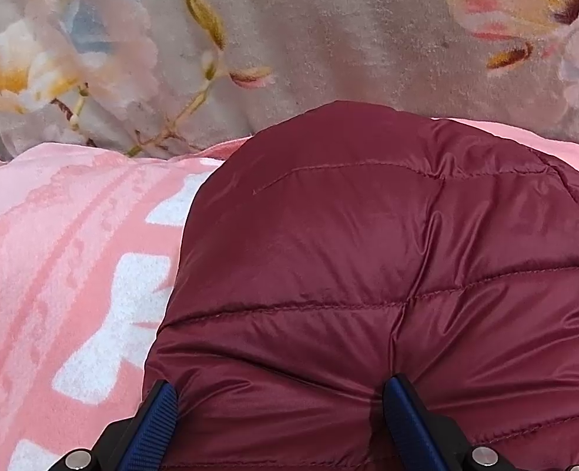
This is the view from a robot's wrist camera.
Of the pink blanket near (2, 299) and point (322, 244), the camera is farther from the pink blanket near (2, 299).
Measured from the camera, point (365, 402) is 10.2 cm away.
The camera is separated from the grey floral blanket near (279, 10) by 28.5 cm.
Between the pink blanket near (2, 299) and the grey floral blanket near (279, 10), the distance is 32.8 cm.
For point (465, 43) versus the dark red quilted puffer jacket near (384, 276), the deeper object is point (465, 43).
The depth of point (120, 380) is 17.1 cm.
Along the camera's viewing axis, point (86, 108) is 37.4 cm out.
